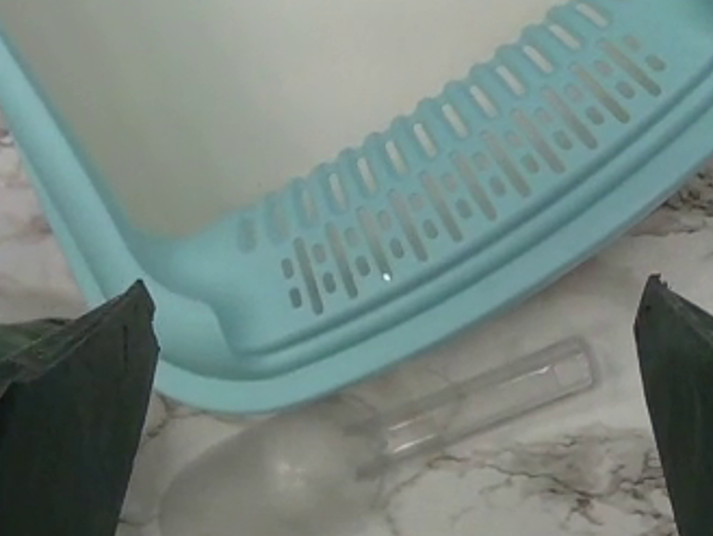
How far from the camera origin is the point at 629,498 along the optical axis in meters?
0.371

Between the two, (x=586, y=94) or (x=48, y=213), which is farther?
(x=48, y=213)

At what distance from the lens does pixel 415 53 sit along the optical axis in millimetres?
438

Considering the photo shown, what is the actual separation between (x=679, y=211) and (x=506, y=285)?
12.2cm

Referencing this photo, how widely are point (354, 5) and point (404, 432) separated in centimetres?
22.5

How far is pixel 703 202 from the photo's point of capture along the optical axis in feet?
1.241

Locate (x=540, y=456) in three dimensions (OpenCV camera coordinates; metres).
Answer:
(0.084, 0.085, 0.387)

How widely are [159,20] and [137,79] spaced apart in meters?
0.037

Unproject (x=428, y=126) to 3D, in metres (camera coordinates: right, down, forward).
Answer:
(0.028, -0.054, 0.324)

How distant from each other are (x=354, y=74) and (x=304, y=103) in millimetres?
31

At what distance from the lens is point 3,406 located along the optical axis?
0.335 feet

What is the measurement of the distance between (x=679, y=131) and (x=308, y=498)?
24.6 centimetres

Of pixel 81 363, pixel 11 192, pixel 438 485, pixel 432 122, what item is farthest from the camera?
pixel 11 192

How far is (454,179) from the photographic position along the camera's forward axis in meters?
0.311

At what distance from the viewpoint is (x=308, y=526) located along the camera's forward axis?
419 millimetres

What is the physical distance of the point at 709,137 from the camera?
0.958ft

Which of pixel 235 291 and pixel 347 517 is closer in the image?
pixel 235 291

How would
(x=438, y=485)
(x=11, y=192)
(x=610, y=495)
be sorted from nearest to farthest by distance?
(x=610, y=495) < (x=438, y=485) < (x=11, y=192)

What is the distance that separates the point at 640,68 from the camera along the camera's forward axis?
0.959 feet

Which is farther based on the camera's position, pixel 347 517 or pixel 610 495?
pixel 347 517

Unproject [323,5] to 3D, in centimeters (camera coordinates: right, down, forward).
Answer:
(-1.8, -14.4, 46.0)

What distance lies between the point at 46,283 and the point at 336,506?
0.210m

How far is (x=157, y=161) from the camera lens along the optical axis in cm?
48.2
